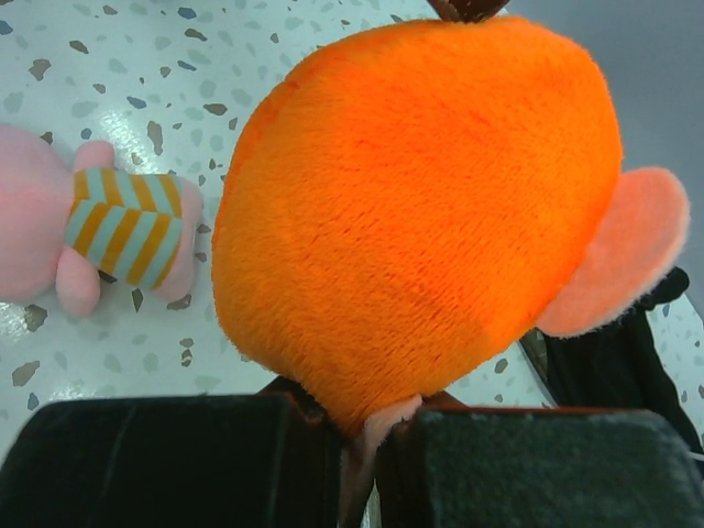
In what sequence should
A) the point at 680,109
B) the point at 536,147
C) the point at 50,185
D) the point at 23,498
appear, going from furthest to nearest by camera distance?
the point at 680,109 → the point at 50,185 → the point at 536,147 → the point at 23,498

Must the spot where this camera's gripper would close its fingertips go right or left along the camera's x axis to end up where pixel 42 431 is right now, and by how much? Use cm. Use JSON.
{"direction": "left", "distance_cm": 2.3}

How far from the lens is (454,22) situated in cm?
7.9

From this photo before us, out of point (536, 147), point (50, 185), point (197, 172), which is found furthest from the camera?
point (197, 172)

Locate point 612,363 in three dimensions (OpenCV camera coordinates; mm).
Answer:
(281, 104, 479)

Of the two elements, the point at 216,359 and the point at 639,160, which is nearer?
the point at 216,359

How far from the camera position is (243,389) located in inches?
14.39

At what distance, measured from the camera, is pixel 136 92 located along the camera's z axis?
37.0 cm

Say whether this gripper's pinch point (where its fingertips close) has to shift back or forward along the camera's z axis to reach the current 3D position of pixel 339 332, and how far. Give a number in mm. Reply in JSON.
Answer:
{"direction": "back", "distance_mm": 72}

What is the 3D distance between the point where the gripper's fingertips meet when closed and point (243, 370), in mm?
249

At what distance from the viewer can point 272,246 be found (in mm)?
78

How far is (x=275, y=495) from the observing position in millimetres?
35

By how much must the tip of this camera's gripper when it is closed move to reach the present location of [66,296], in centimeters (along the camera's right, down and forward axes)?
(-19.7, -0.1, 13.9)

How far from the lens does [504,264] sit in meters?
0.077

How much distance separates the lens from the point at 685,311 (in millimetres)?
603

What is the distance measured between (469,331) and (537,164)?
32 mm

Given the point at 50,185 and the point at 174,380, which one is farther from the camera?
the point at 174,380

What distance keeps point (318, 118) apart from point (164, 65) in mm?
384

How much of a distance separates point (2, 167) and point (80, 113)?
11.7 cm

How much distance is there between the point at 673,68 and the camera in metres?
0.487

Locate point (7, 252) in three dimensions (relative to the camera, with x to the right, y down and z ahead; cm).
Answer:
(-21.5, -1.1, 26.0)

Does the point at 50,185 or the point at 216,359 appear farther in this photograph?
the point at 216,359

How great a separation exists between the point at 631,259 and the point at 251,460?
81mm

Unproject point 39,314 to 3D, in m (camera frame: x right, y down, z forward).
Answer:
(-0.240, 0.032, 0.319)

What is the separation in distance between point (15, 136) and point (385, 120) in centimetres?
30.8

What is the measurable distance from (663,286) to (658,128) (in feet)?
0.676

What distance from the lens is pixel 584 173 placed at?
0.258 ft
